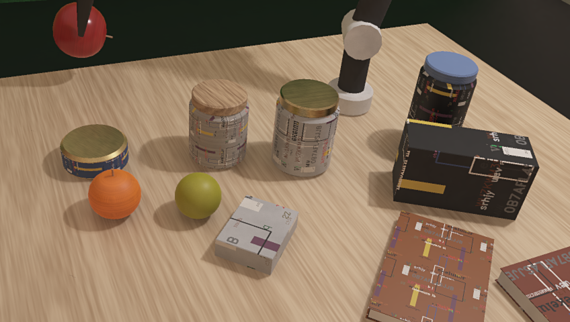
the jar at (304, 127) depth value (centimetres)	75
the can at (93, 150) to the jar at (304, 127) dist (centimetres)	27
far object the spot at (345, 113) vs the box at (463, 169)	spot at (345, 113)
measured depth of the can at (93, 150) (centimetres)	75
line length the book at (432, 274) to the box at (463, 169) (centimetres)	15
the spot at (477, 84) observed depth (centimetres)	107
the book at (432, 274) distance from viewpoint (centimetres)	66
